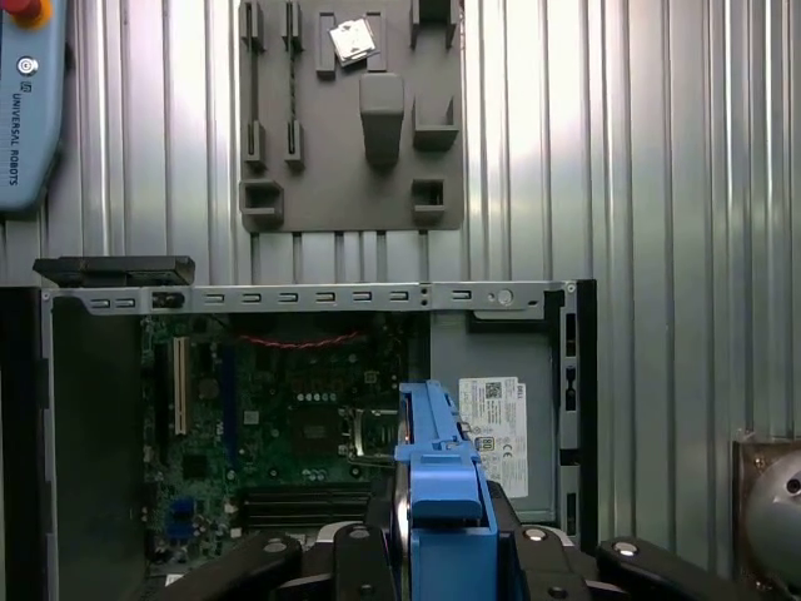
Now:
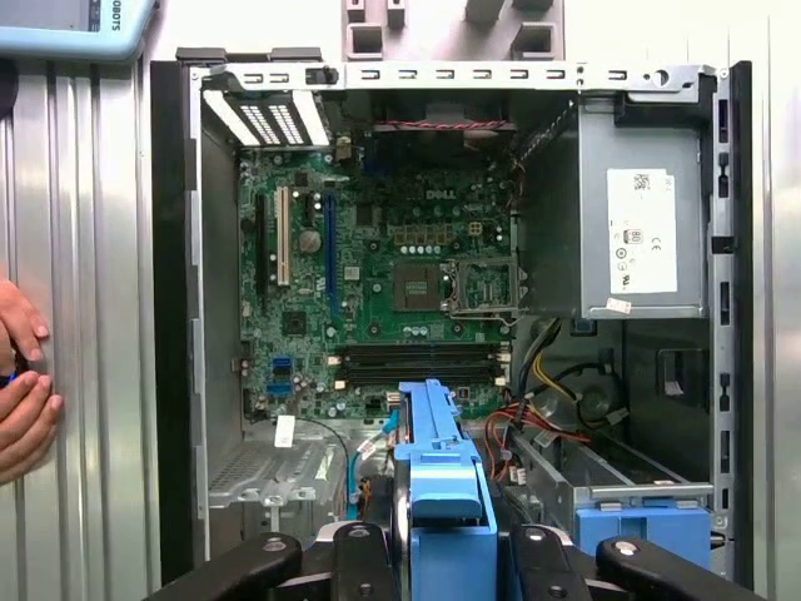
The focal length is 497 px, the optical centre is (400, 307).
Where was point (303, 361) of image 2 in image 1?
[204, 503]
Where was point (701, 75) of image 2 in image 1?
[547, 293]
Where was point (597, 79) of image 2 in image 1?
[441, 299]
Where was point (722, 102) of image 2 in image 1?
[570, 315]
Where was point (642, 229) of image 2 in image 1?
[494, 437]
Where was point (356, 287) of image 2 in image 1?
[255, 431]
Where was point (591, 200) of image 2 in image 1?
hidden
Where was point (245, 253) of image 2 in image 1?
[147, 398]
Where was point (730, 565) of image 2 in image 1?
out of view
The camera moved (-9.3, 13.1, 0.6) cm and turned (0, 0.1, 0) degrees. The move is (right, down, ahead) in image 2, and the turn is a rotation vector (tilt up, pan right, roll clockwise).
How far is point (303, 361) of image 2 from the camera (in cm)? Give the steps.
Same point in image 1: (204, 503)
Lens distortion: small
With the camera's turn undone = (204, 503) rotated by (0, -0.1, 0) degrees = (203, 503)
Parallax in y = 503 - 361 = 142 px
Pixels from centre = 503 - 307 = 196 px
Depth = (focal length * move down - pixels from centre * move ahead) / parallax = (497 * 13.1 - 196 * 0.6) / 142 = (6510.7 - 117.6) / 142 = 6393.1 / 142 = 45.0 cm
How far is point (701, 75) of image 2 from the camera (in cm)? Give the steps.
Same point in image 1: (547, 293)
Lens distortion: small
With the camera's turn undone = (547, 293) rotated by (0, -0.1, 0) degrees = (546, 293)
Parallax in y = 293 - 75 = 218 px
Pixels from centre = 293 - 307 = -14 px
Depth = (focal length * move down - pixels from centre * move ahead) / parallax = (497 * 13.1 - (-14) * 0.6) / 218 = (6510.7 - (-8.4)) / 218 = 6519.1 / 218 = 29.9 cm
